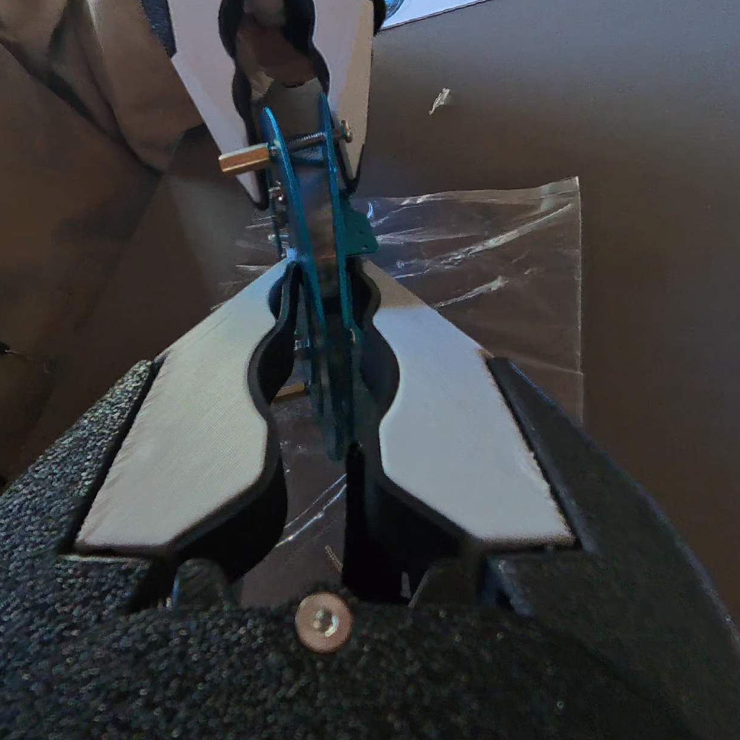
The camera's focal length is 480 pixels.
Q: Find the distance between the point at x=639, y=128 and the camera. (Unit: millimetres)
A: Roughly 244 millimetres
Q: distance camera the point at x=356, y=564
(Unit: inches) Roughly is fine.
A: Roughly 7 inches
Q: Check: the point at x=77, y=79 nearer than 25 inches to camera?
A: Yep
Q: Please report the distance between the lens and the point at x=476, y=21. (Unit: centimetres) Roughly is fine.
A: Roughly 32 centimetres
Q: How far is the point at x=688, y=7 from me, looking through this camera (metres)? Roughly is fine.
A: Roughly 0.28 metres
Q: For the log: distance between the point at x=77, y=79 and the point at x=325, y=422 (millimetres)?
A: Roughly 331 millimetres
